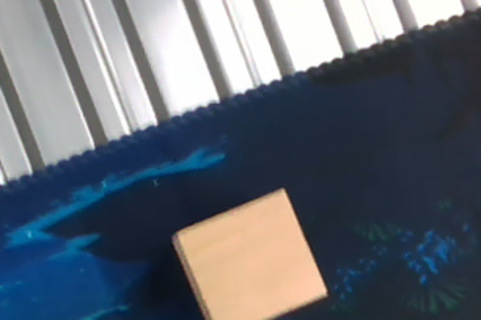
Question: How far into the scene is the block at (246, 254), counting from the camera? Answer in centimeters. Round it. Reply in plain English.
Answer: The block at (246, 254) appears at a camera distance of 37 centimeters.

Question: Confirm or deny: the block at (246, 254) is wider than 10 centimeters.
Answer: no

